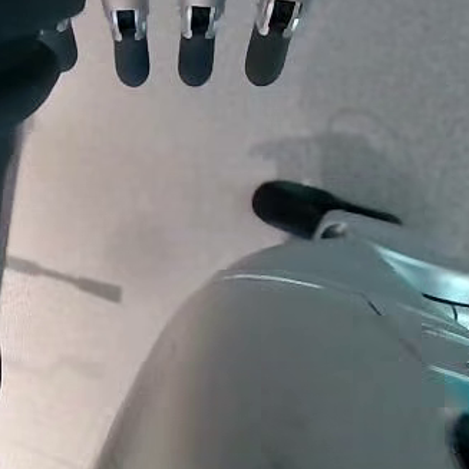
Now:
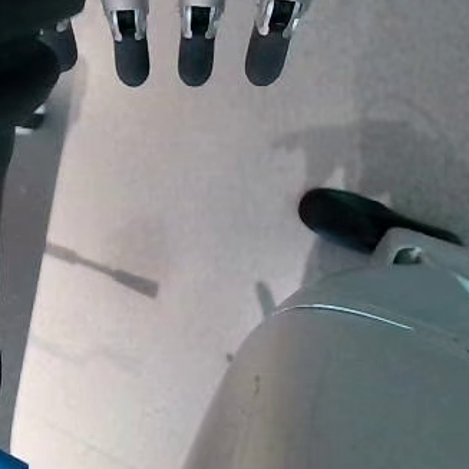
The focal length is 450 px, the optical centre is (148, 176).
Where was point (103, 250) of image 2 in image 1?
[66, 258]
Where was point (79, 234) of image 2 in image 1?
[41, 245]
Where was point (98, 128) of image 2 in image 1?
[54, 137]
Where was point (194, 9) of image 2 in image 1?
on the gripper
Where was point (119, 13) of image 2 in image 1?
on the gripper
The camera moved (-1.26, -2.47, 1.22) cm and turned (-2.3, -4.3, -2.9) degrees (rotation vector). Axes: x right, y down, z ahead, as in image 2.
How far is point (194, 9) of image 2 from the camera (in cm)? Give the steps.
Match in image 1: it moves with the camera, so can't triangulate
Depth ≈ 17.6 cm
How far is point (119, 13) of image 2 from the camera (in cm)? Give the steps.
Match in image 1: it moves with the camera, so can't triangulate
Depth ≈ 16.9 cm
